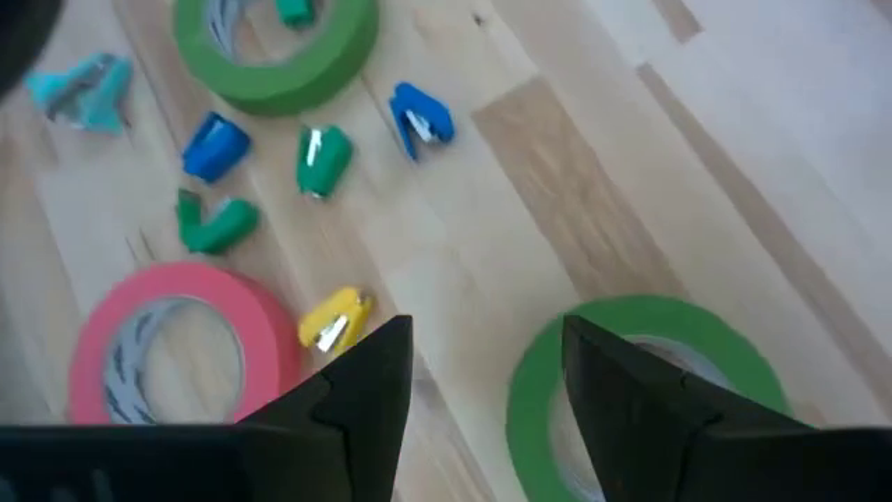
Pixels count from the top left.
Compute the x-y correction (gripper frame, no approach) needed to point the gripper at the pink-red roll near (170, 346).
It's 17.1cm left and 8.2cm down.
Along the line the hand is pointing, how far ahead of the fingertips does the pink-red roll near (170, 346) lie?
That'd be 12.8cm.
